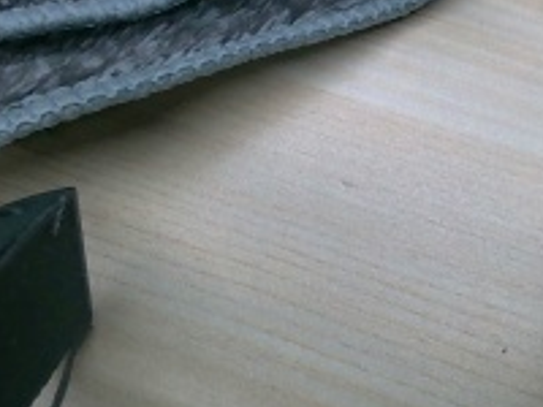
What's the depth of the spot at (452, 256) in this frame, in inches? Roughly 4.4 in.
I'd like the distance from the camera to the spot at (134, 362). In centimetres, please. 10.7 cm or so.
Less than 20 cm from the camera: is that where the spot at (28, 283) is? yes
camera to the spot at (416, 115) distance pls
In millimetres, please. Looks like 126 mm.
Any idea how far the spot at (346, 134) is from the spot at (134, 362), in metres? Somewhere around 0.061 m.
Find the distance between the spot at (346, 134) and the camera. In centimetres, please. Depth: 12.4 cm.
